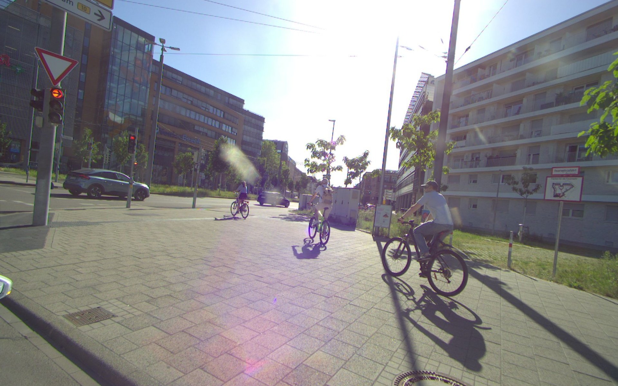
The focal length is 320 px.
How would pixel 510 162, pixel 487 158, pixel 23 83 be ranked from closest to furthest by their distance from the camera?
1. pixel 510 162
2. pixel 487 158
3. pixel 23 83

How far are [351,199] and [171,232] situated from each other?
9905 mm

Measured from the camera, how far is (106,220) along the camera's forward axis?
9.59 m

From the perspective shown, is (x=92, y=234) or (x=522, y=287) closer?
(x=522, y=287)

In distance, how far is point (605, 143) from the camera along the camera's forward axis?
812 cm

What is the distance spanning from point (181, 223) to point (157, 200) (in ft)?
41.2

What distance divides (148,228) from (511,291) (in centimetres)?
871

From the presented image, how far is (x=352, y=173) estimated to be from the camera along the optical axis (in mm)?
31669

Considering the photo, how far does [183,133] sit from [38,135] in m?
30.9

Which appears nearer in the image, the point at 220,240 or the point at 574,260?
the point at 220,240

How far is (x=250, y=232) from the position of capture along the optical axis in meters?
10.2

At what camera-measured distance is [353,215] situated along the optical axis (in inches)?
646

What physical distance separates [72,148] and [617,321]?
7347cm

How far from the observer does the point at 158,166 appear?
73.3 metres

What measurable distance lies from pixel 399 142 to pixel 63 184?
1666 centimetres

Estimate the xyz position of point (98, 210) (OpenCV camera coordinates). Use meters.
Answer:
(-8.21, 0.32, 12.32)

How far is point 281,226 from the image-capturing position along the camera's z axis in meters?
12.9

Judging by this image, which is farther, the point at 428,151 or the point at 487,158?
the point at 487,158

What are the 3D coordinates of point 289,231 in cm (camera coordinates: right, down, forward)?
(-74, 104, 1145)

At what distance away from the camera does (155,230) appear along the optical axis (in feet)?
28.2

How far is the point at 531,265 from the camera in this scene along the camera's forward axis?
9.34m

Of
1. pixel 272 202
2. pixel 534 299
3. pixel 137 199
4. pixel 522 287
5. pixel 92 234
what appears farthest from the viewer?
pixel 272 202

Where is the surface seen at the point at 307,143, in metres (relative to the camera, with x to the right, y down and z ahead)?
(-0.19, -4.17, 23.74)
